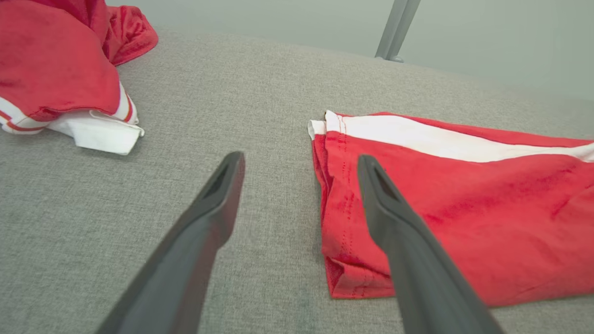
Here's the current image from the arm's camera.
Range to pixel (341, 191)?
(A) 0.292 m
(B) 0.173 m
(B) 0.173 m
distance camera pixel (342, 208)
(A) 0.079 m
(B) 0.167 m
(B) 0.167 m
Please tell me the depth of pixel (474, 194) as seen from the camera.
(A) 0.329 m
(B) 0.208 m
(B) 0.208 m
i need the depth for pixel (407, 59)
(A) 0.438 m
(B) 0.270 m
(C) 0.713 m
(C) 0.713 m
